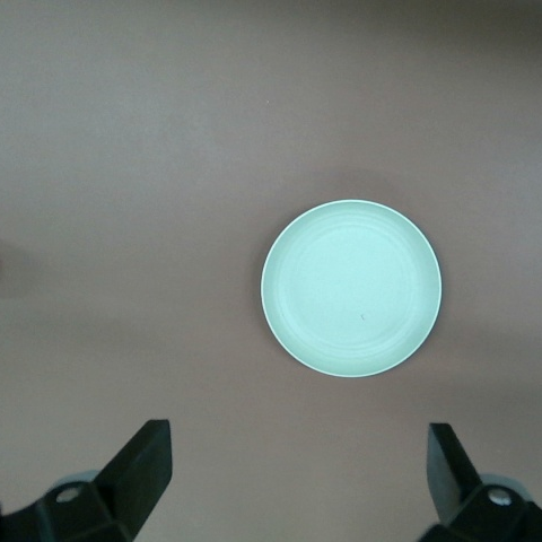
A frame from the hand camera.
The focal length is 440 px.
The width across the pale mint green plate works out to 22.5 centimetres.
